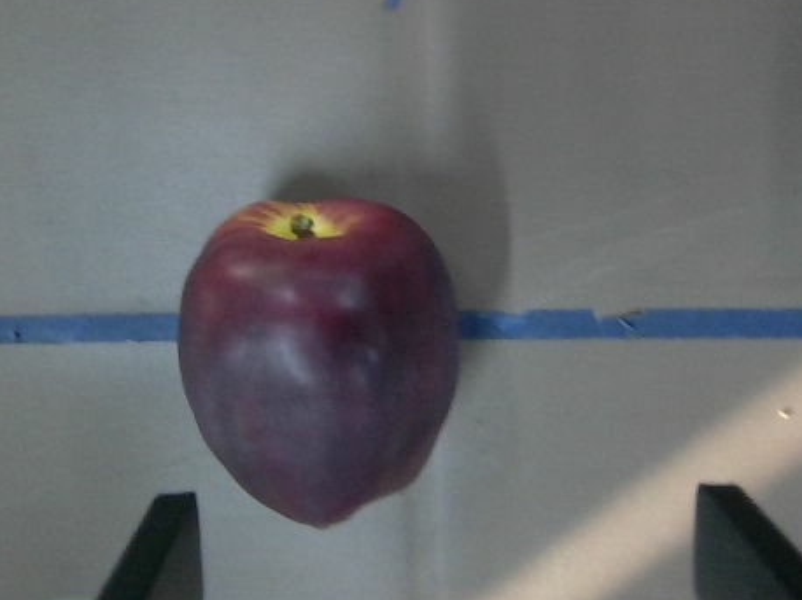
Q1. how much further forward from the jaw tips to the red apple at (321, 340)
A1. 43 mm

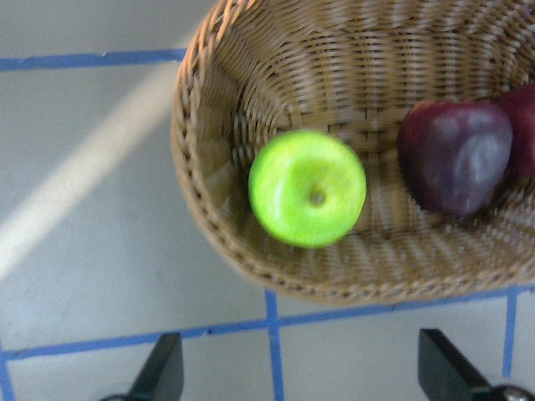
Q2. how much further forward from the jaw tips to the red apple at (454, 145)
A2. 111 mm

